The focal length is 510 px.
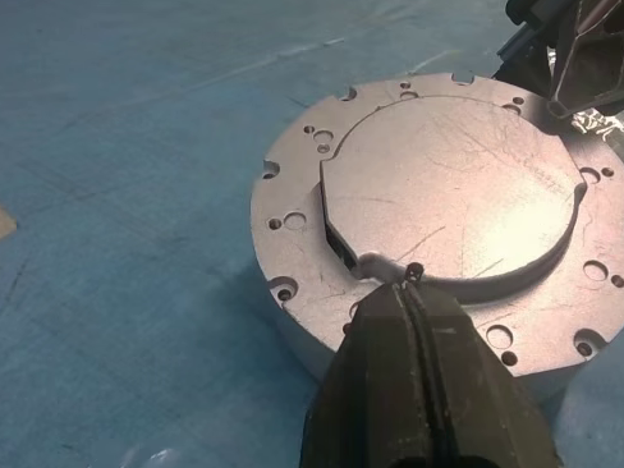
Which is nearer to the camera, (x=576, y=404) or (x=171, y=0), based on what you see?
(x=576, y=404)

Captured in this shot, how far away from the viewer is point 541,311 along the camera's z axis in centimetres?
10.1

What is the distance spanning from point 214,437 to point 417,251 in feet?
0.205

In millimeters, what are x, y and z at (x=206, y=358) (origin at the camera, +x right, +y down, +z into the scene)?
(-27, 32, 130)

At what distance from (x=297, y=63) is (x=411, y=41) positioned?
10.4cm

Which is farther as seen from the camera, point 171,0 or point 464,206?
point 171,0

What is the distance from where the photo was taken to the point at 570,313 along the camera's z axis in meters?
0.101

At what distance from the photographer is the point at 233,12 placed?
0.356 metres

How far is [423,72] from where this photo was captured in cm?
31.1

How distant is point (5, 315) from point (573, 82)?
0.534 ft

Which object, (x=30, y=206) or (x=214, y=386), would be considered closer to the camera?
(x=214, y=386)

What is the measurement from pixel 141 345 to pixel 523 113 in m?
0.118

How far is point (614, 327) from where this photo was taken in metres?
0.098

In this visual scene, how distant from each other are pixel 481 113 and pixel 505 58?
3.26 inches

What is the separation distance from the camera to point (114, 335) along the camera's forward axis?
0.438ft

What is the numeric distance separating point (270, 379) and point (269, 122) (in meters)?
0.139

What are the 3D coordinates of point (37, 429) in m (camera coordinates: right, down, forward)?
(-0.061, 0.043, 0.113)

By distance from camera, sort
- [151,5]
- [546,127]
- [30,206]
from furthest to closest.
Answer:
[151,5] > [30,206] > [546,127]

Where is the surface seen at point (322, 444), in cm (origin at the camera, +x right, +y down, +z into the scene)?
(0.1, 2.7, 6.2)

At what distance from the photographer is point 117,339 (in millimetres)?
133

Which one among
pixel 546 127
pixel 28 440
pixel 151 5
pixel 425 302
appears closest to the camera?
pixel 425 302

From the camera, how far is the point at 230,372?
12.7cm

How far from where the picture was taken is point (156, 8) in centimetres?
34.5
